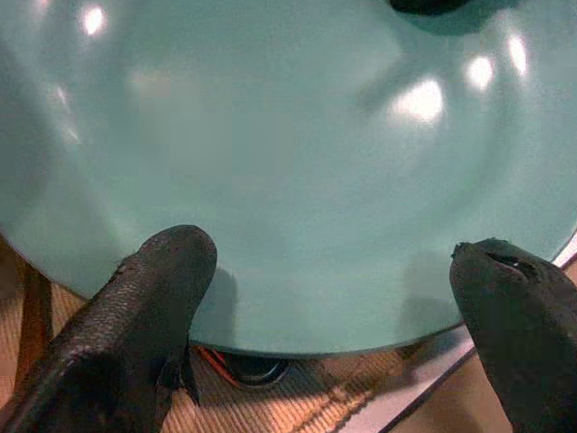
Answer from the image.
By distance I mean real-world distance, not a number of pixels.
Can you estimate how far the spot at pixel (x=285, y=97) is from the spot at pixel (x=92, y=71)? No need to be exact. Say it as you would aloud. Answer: seven centimetres
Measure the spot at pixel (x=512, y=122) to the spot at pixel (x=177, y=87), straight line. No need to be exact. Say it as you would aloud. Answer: twelve centimetres
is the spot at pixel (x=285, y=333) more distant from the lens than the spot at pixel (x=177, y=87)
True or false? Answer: false
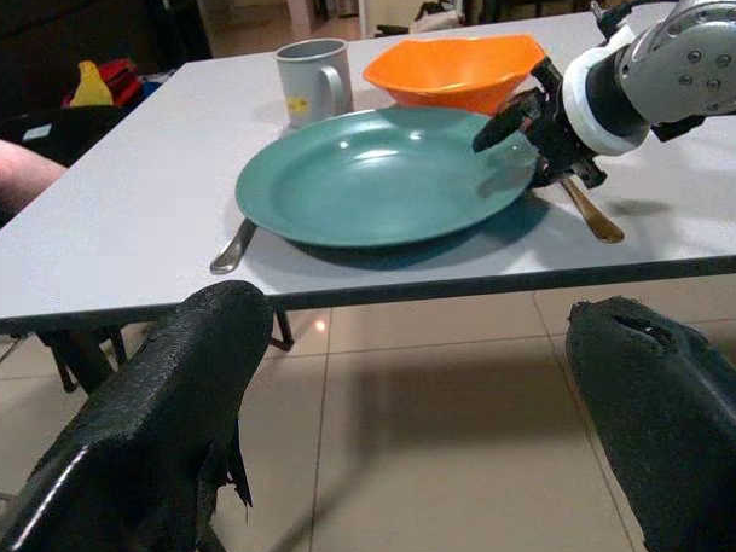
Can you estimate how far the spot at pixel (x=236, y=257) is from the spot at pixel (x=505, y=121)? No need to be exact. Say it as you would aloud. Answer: twenty-two centimetres
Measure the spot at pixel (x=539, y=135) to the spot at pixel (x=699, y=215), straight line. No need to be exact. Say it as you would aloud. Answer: thirteen centimetres
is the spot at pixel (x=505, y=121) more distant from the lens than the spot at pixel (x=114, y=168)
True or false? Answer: false
